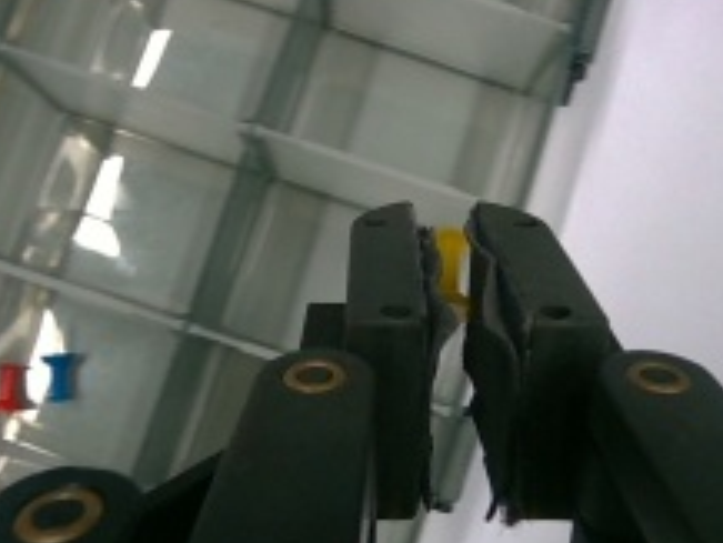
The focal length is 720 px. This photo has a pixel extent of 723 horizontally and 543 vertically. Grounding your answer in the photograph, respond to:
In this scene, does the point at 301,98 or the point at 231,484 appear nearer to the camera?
the point at 231,484

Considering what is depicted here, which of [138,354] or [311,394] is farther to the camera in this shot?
[138,354]

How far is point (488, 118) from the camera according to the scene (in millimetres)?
213

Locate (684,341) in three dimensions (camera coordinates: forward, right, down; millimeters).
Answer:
(208, 95, 21)

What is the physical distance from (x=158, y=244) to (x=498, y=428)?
0.143 m

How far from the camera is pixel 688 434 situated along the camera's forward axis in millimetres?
65

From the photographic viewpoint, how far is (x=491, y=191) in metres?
0.211

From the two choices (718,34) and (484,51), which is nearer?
(484,51)

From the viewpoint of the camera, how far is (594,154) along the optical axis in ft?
0.702

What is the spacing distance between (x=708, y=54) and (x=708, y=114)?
19mm

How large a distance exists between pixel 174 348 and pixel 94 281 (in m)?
0.029

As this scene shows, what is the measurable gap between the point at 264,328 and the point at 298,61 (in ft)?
0.252

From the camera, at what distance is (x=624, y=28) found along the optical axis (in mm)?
219

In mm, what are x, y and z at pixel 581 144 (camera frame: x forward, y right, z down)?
(214, 66, -38)

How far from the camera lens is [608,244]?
21.1cm

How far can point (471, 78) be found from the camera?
8.45 inches

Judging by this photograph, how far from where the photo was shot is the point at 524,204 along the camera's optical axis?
17.2cm
